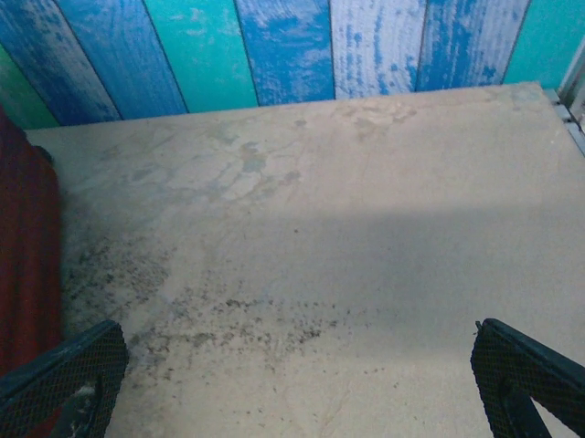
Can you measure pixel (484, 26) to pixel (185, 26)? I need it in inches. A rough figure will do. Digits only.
12
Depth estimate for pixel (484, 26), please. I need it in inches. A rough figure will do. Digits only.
14
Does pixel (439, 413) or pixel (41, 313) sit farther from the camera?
pixel (41, 313)
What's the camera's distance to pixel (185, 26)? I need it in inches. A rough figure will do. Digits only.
15
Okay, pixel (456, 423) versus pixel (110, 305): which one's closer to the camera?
pixel (456, 423)
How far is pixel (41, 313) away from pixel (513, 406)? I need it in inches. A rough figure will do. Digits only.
12
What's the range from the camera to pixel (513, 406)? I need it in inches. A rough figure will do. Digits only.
3
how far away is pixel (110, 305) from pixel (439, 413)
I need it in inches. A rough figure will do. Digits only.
10
